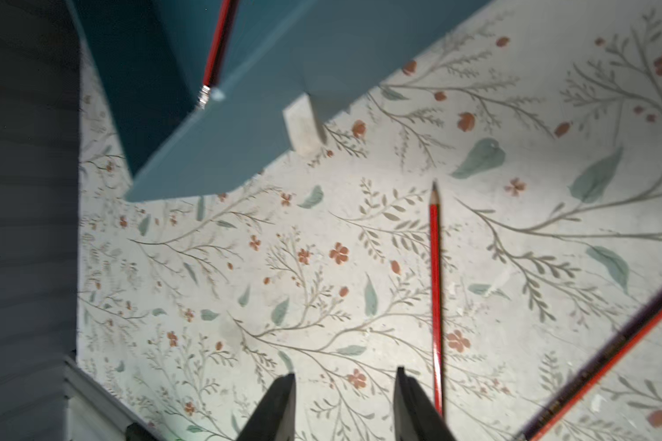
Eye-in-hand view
To bring the tool in line with the pencil at 648,317, nudge it right.
Along the camera's viewing axis, the pencil at 648,317 is 15.6 centimetres out.
